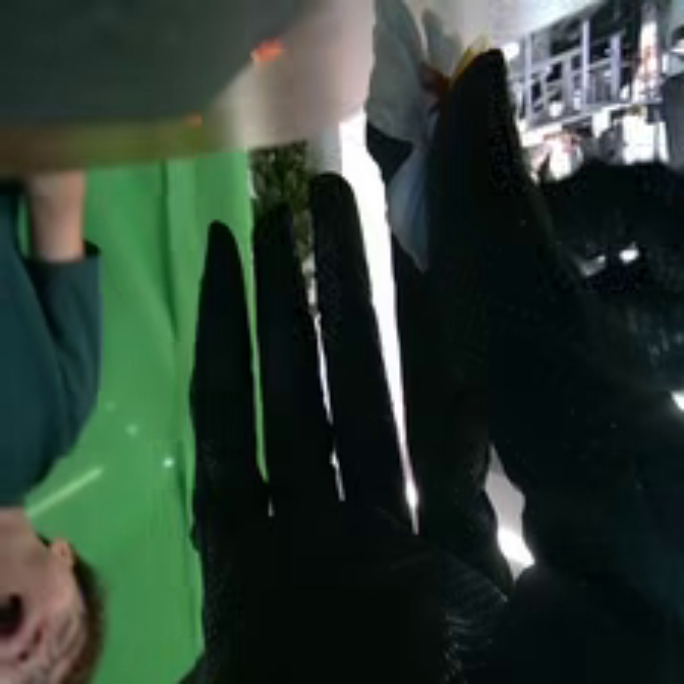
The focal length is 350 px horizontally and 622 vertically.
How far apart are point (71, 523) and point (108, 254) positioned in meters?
0.489

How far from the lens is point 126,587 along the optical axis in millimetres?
1204

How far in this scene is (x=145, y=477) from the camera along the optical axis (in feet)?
4.019

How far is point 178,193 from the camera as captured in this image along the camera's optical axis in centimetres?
121.4

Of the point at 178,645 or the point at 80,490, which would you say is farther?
the point at 178,645

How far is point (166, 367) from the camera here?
1.218 m

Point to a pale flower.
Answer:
[392,74]

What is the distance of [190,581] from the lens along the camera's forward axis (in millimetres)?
1405

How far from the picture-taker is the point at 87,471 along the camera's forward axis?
1.084 metres

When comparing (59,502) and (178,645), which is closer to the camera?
(59,502)

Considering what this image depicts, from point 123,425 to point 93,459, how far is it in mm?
99

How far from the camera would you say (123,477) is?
117.1 cm

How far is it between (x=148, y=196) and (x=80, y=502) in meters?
0.586

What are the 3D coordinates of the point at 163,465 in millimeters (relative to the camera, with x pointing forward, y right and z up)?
(1270, -674, -262)

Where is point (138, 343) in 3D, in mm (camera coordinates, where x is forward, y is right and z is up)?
(1132, -682, -7)

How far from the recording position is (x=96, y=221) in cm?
100.6

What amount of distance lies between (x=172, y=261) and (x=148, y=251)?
0.270 feet
